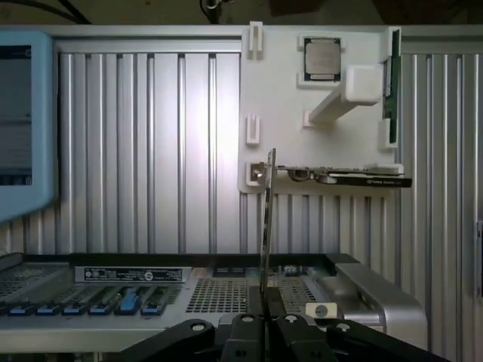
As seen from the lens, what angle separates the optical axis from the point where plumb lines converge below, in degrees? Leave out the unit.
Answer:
1
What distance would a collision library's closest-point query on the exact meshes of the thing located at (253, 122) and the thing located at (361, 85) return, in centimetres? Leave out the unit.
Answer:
5.4
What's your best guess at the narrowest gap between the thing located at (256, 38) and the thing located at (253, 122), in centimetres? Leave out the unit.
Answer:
7.2
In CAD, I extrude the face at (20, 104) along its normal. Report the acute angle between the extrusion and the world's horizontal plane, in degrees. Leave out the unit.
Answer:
89
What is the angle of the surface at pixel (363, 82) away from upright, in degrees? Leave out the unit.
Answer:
87
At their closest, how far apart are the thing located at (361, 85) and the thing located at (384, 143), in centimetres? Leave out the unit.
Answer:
6.5
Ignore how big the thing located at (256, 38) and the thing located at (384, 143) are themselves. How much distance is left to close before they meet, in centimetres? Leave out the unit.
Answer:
16.4
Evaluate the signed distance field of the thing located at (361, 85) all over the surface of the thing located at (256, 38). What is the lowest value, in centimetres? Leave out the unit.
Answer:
8.8
